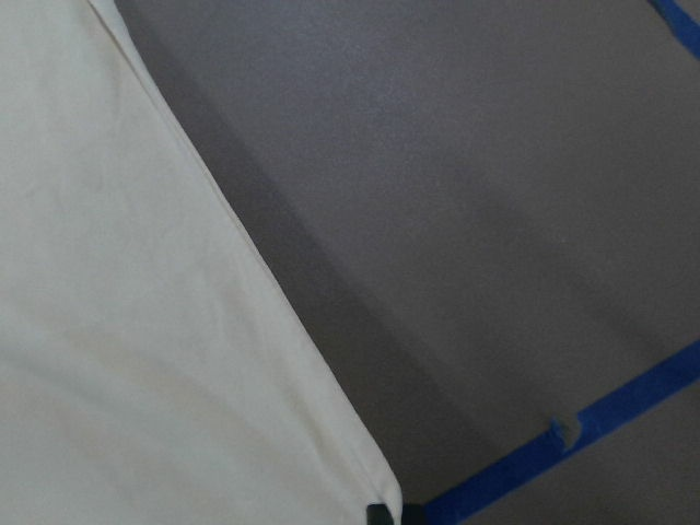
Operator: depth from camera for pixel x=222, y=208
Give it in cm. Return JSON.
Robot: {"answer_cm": 21.4}
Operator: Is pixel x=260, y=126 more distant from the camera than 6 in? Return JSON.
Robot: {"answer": true}
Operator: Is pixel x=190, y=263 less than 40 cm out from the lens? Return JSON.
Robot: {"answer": true}
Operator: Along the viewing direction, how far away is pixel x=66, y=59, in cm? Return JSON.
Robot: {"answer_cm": 25.2}
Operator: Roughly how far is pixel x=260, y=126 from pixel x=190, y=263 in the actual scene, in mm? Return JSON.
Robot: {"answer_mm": 67}
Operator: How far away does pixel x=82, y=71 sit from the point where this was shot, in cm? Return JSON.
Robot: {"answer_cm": 24.8}
